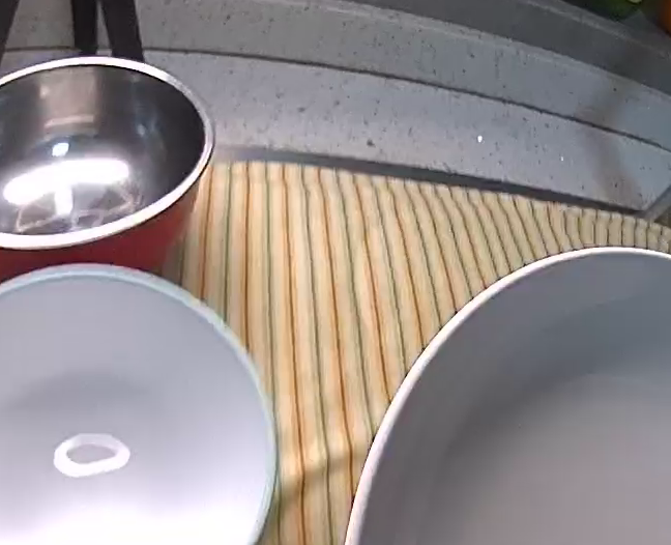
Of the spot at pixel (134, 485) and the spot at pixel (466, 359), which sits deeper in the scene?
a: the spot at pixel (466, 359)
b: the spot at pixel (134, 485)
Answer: b
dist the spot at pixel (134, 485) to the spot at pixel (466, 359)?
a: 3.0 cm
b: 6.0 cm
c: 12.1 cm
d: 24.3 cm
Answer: c
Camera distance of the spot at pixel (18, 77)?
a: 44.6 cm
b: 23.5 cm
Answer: b
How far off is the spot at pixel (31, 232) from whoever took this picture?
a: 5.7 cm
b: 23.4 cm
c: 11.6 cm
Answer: b
